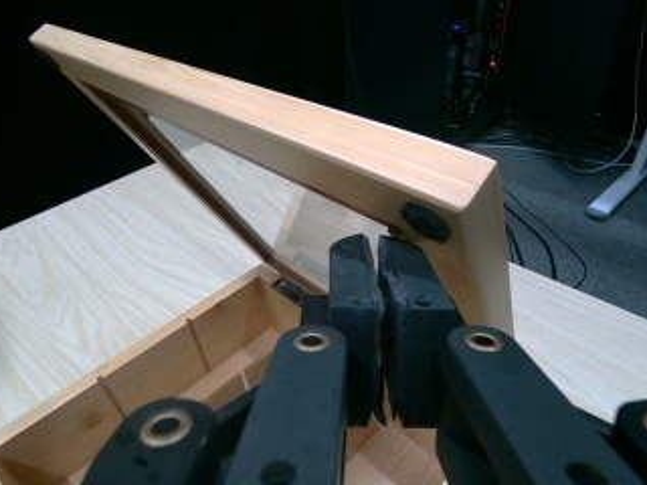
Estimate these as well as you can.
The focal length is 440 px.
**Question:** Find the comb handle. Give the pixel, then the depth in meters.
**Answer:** No comb handle in view, so I can't say.

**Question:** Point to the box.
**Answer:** (156, 386)

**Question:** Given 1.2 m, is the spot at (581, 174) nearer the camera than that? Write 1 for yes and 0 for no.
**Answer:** 0

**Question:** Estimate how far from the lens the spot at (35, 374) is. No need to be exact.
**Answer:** approximately 0.40 m

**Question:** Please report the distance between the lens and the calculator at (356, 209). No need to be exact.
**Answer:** No calculator in view, so I can't say.

